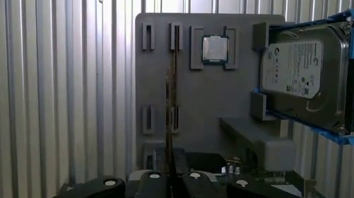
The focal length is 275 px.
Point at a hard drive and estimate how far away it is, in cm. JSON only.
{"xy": [305, 75], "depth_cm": 28.2}
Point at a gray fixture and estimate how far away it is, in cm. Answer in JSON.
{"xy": [218, 99], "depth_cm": 37.9}
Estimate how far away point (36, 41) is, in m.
0.365
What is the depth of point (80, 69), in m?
0.371
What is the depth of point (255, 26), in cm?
36.4
